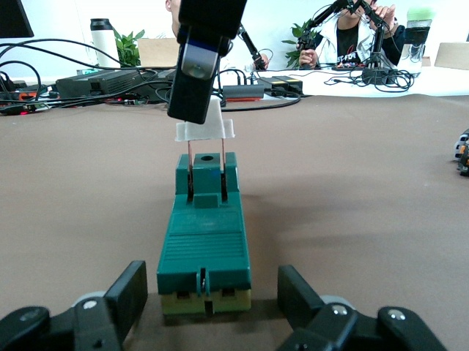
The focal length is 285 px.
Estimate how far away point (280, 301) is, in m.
0.14
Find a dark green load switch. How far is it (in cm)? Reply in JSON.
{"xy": [206, 249], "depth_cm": 14.0}
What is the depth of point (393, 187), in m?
0.25
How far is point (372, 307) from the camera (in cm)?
14.0
